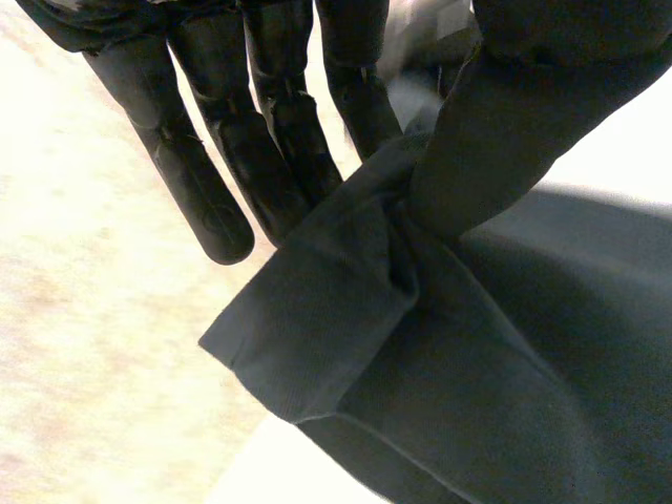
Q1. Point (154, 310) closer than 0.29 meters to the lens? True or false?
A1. False.

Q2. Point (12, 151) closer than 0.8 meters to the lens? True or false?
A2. True.

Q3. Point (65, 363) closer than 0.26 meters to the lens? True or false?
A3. False.

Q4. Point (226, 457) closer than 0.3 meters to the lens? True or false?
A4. False.

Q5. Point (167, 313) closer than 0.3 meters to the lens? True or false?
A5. False.

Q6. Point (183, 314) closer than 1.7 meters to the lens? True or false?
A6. True.

